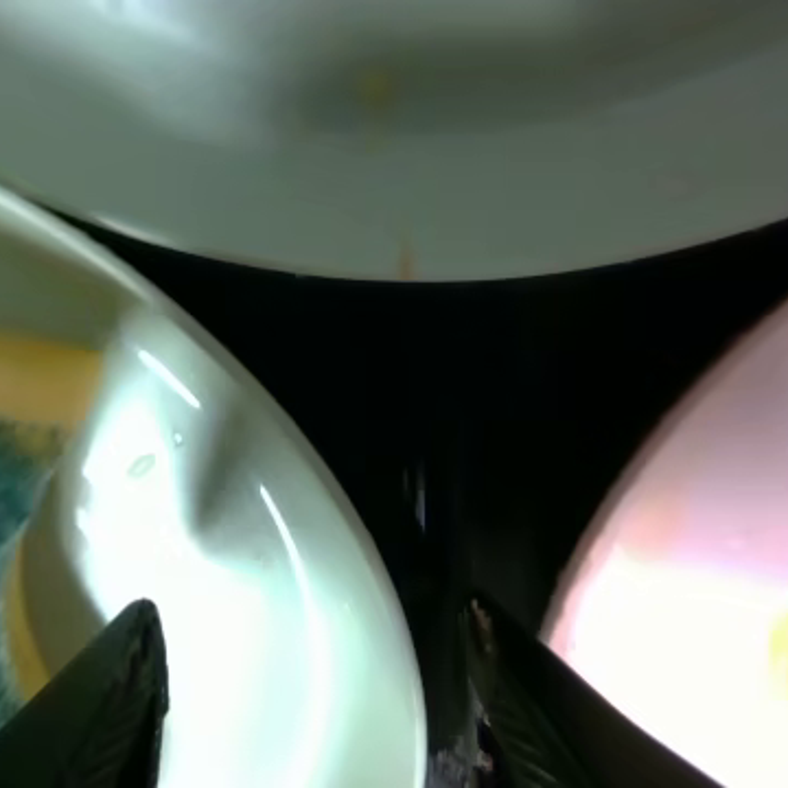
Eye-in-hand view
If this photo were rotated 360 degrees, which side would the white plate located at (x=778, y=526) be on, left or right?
right
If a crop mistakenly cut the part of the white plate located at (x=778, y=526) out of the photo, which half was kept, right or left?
left
